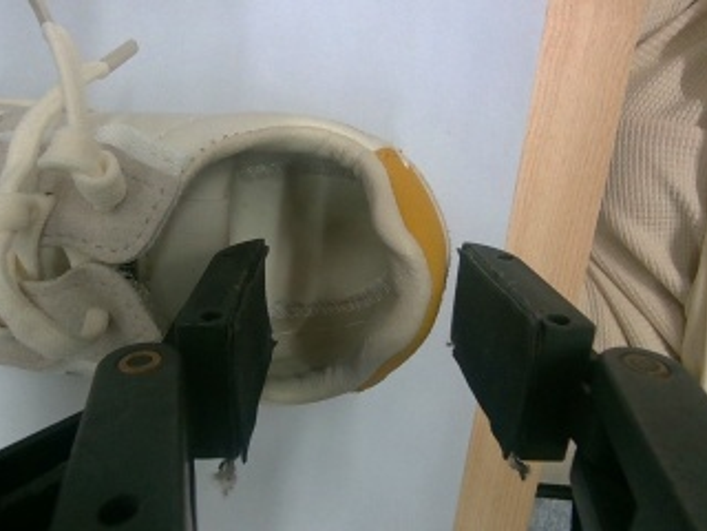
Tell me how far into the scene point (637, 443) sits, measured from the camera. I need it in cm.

5.9 centimetres

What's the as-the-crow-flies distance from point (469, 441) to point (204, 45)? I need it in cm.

16.1 centimetres

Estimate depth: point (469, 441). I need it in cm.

17.8 centimetres

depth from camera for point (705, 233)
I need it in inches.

8.9 inches

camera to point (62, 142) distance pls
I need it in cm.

7.5 centimetres

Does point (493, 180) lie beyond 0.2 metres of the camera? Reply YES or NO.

NO

